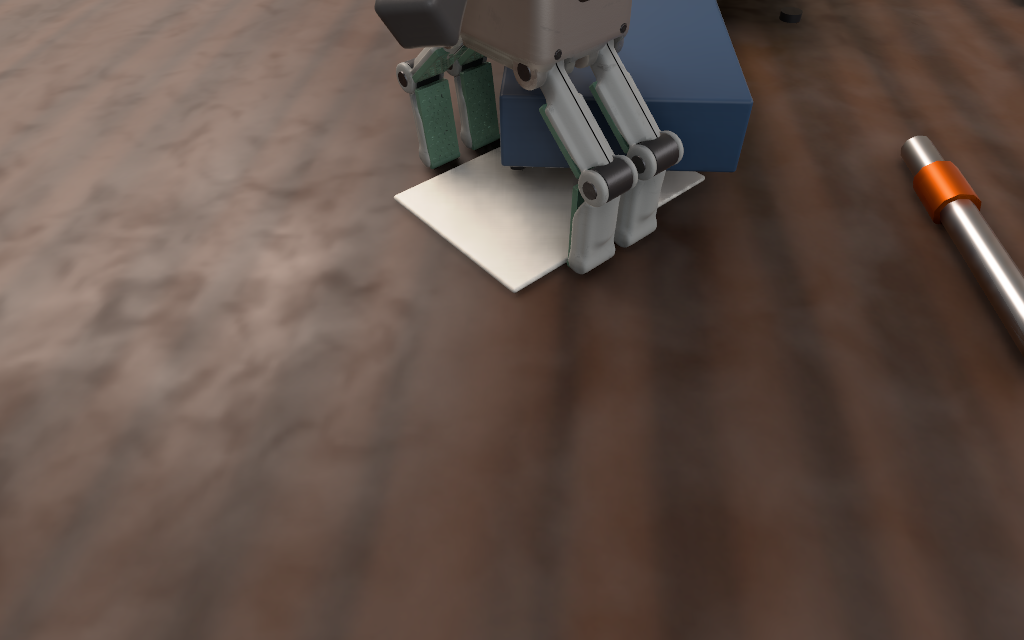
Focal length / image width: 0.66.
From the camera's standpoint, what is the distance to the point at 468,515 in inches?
9.39

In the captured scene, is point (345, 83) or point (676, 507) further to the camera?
point (345, 83)

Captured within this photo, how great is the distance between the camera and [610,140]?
340mm

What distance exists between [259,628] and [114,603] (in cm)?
4.9

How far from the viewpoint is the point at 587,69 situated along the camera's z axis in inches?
13.59

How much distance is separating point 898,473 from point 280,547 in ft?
0.720

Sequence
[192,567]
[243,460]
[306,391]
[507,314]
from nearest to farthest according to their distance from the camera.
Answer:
[192,567] < [243,460] < [306,391] < [507,314]

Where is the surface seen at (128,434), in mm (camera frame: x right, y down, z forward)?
(-148, 44, 264)

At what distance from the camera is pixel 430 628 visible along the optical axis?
8.34 inches

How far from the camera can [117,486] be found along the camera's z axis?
0.248m

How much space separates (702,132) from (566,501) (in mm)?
195

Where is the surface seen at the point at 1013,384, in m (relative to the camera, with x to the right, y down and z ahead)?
(0.202, 0.026, 0.276)

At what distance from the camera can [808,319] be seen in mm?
304

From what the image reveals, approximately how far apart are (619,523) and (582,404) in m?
0.052

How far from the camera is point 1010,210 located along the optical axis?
0.358 metres

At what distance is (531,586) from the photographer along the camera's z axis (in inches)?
8.69

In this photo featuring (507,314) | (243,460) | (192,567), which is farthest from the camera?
(507,314)

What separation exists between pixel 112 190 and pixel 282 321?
0.158 m

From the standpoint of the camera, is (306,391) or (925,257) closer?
(306,391)

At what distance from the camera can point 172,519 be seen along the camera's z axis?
239 mm

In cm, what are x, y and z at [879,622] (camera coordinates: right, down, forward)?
(11.3, 9.3, 21.1)

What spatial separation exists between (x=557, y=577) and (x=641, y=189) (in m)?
0.175
